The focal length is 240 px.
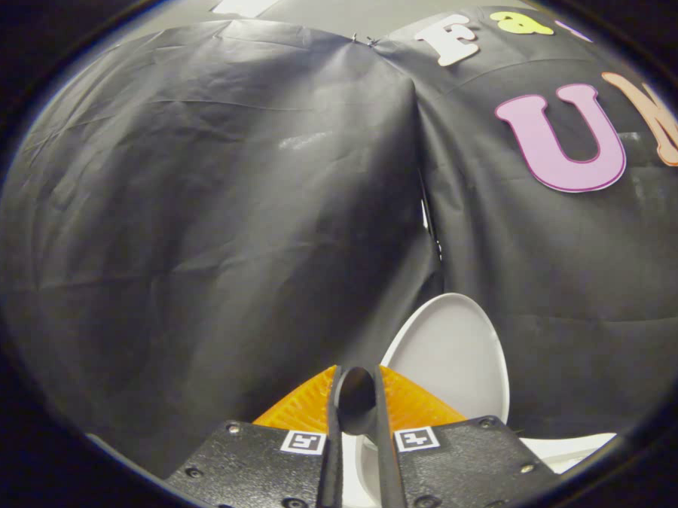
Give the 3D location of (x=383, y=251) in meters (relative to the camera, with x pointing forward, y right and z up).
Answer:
(0.490, 0.089, 0.005)

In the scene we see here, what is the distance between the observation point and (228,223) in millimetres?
433

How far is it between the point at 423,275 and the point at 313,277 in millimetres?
242

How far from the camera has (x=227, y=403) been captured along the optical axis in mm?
327

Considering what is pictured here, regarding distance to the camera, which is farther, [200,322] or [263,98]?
[263,98]

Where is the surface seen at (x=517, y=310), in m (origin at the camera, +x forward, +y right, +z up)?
(0.371, 0.348, -0.129)

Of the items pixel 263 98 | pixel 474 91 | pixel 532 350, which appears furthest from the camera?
pixel 263 98

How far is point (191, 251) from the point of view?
15.79 inches

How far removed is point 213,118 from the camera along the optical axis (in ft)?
1.530

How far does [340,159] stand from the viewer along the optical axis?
0.495 meters

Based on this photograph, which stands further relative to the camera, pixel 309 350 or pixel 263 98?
pixel 263 98

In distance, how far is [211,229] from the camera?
424 millimetres

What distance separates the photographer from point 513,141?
14.72 inches

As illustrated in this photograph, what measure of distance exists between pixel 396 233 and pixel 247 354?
0.404 meters

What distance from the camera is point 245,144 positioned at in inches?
19.63

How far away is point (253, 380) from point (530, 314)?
53.0 cm

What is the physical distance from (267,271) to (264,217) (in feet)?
0.393

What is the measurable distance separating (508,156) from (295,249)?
1.639 ft

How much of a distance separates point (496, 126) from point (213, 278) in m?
0.702

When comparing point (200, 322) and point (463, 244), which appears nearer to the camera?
point (200, 322)

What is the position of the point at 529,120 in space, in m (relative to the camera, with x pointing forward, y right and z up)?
(0.318, 0.406, 0.347)

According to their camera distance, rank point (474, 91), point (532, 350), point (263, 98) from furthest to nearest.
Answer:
point (263, 98)
point (474, 91)
point (532, 350)

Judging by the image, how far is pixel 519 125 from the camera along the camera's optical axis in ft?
1.143
